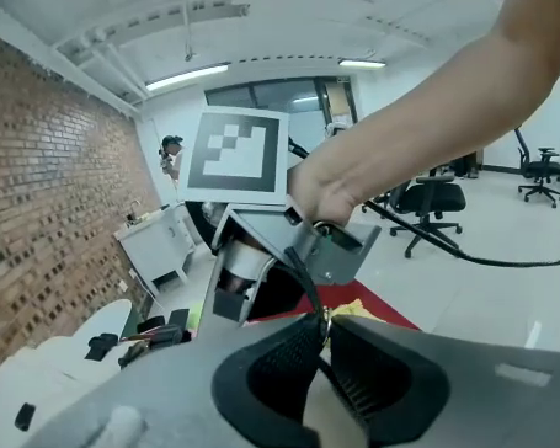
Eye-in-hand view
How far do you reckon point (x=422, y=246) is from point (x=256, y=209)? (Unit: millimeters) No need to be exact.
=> 1645 mm
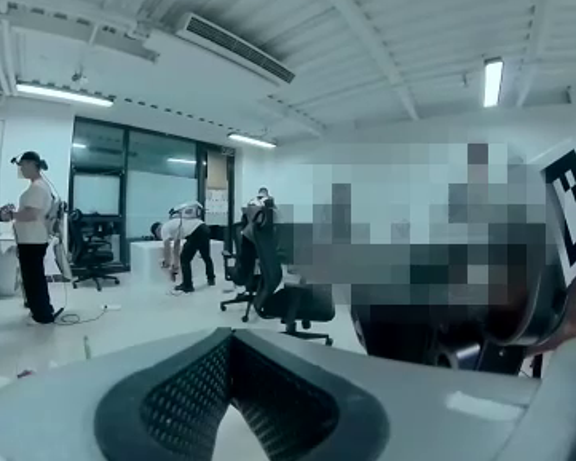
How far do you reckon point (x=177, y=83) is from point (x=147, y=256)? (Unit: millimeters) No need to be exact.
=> 2498 mm
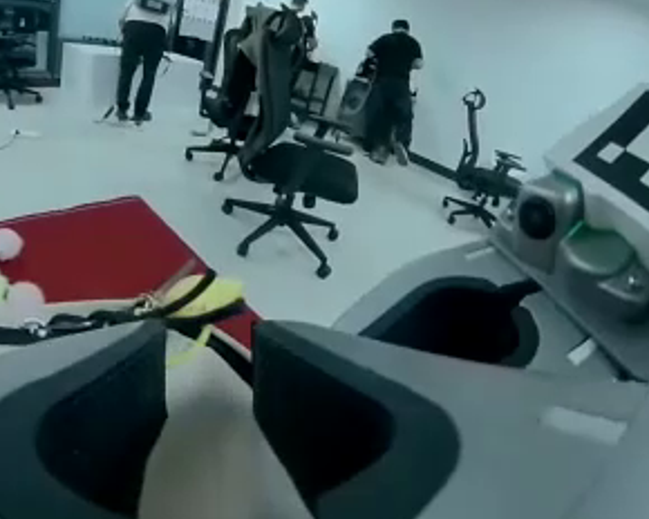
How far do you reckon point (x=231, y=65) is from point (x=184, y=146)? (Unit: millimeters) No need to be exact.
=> 900 mm
